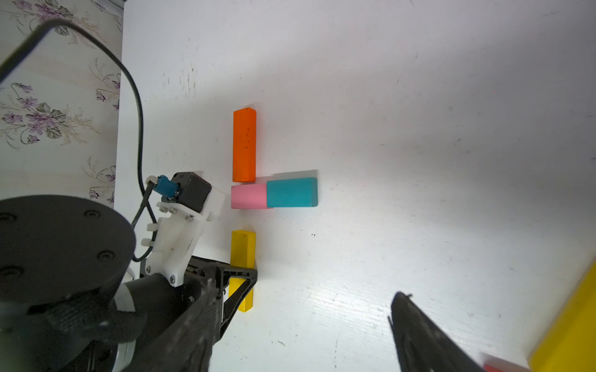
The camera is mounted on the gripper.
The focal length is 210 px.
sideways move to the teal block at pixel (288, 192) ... Left 15 mm.
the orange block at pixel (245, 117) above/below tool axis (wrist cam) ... Up 42 mm.
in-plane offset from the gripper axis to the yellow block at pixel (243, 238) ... Left 73 mm / down 82 mm.
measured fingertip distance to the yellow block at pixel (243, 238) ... 179 mm.
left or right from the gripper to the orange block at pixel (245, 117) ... Left.
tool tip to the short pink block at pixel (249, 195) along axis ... 158 mm.
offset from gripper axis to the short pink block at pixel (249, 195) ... Left 64 mm / down 35 mm.
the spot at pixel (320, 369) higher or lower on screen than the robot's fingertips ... Lower.
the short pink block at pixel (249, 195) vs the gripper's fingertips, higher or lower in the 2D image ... Higher.
